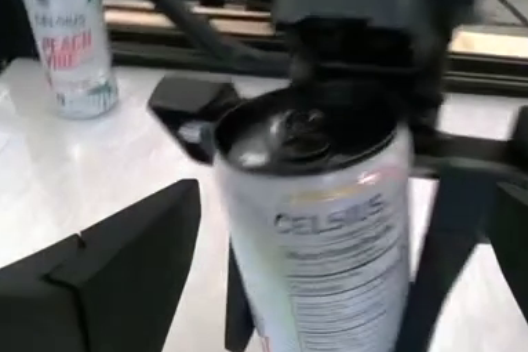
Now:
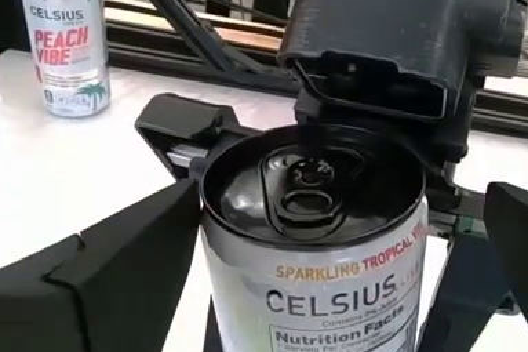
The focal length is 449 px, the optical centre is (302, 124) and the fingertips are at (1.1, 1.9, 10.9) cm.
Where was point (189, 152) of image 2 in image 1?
[197, 125]
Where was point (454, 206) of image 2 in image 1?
[438, 149]
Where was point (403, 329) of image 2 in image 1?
[395, 245]
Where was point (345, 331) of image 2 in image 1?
[344, 245]
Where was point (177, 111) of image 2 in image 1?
[184, 86]
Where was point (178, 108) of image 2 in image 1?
[185, 83]
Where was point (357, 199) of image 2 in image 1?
[345, 142]
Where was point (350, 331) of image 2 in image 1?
[348, 245]
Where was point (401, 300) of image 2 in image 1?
[390, 218]
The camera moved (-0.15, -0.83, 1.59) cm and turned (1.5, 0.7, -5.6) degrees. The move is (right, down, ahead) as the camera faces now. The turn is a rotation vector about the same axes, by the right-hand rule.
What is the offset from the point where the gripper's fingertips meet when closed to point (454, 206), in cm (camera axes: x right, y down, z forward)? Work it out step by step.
Same point in image 1: (438, 149)
Lens distortion: small
With the camera's turn undone = (438, 149) rotated by (-1.5, -0.7, 5.6) degrees = (429, 174)
Parallax in y = 174 - 206 = -32 px
Pixels from centre = 174 - 124 = 50 px
Depth = (focal length * move down - pixels from centre * move ahead) / parallax = (449 * (-0.83) - 50 * 1.59) / (-32) = (-372.67 - 79.5) / (-32) = -452.17 / (-32) = 14.1 cm
Right of the camera = (x - centre x) * depth / focal length = (454 - 302) * 14.1 / 449 = 4.8 cm
Down from the camera = (y - centre y) * depth / focal length = (206 - 124) * 14.1 / 449 = 2.6 cm
From the fingertips = (right, down, depth) - fingertips = (4.8, 2.6, 14.1) - (1.1, 1.9, 10.9) = (3.7, 0.7, 3.2) cm
If I closed now, would that point be between the fingertips? no
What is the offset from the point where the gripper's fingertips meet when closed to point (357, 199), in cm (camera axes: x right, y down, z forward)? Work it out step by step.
Same point in image 1: (345, 142)
Lens distortion: small
With the camera's turn undone = (345, 142) rotated by (-1.5, -0.7, 5.6) degrees = (337, 158)
Parallax in y = 158 - 199 = -41 px
Pixels from centre = 158 - 124 = 34 px
Depth = (focal length * move down - pixels from centre * move ahead) / parallax = (449 * (-0.83) - 34 * 1.59) / (-41) = (-372.67 - 54.06) / (-41) = -426.73 / (-41) = 10.4 cm
Right of the camera = (x - centre x) * depth / focal length = (357 - 302) * 10.4 / 449 = 1.3 cm
Down from the camera = (y - centre y) * depth / focal length = (199 - 124) * 10.4 / 449 = 1.7 cm
From the fingertips = (right, down, depth) - fingertips = (1.3, 1.7, 10.4) - (1.1, 1.9, 10.9) = (0.2, -0.2, -0.5) cm
If I closed now, would that point be between the fingertips? yes
